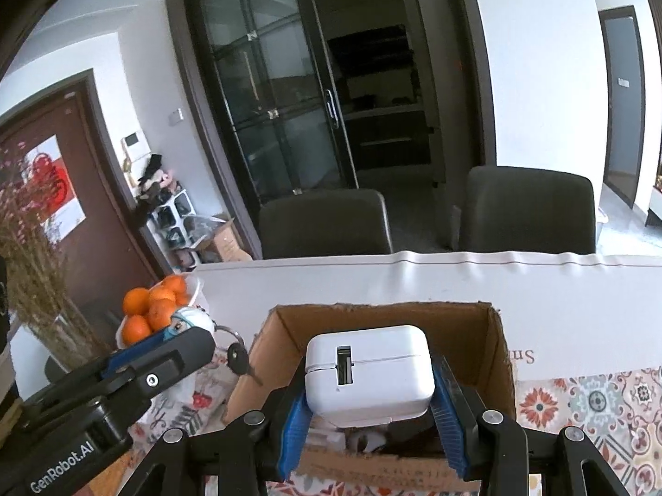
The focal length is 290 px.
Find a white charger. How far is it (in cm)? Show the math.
Pixel: (371, 377)
Endpoints: (305, 384), (431, 371)
Apparent size = √((431 - 305)² + (384 - 371)²) = 127 px
Physical size ≈ 4.2 cm
Depth = focal length × physical size / apparent size = 290 × 4.2 / 127 = 9.6 cm
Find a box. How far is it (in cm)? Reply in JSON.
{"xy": [466, 333], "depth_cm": 27.8}
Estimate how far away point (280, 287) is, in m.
0.597
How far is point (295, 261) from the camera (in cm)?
66.6
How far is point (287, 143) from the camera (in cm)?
139.4
